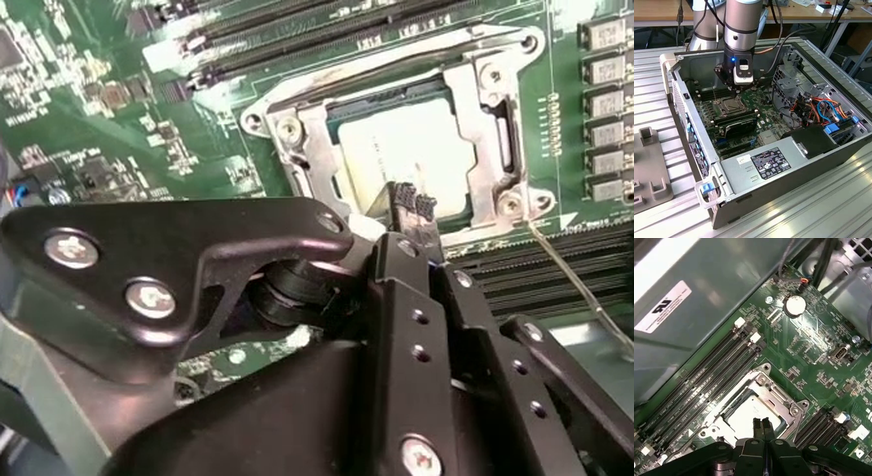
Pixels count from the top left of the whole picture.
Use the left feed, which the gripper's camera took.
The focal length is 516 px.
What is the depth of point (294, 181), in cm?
19.0
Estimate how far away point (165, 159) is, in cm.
19.3
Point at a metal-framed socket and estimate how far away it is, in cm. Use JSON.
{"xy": [488, 122], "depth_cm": 17.2}
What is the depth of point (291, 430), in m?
0.07
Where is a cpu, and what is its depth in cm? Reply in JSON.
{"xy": [398, 145], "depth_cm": 17.7}
